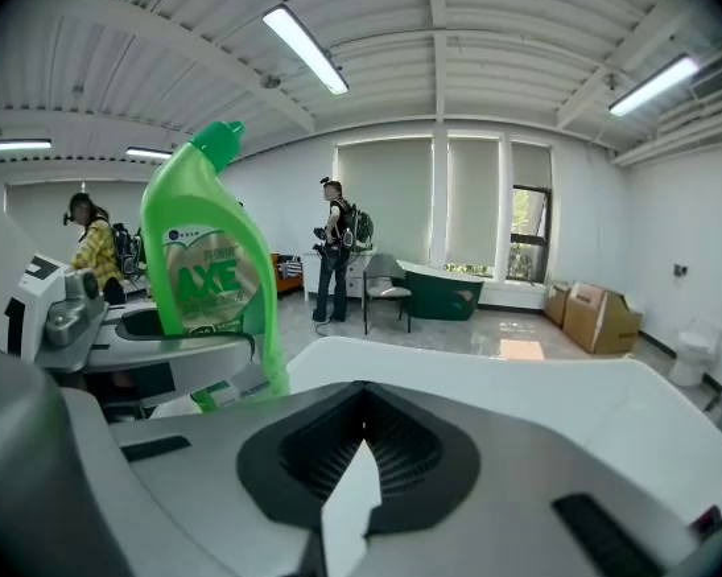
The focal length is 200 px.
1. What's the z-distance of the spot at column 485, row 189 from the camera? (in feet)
around 7.7 feet
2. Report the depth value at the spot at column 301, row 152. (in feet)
around 9.7 feet
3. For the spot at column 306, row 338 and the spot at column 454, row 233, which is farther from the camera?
the spot at column 454, row 233
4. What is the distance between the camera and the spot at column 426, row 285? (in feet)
around 7.2 feet
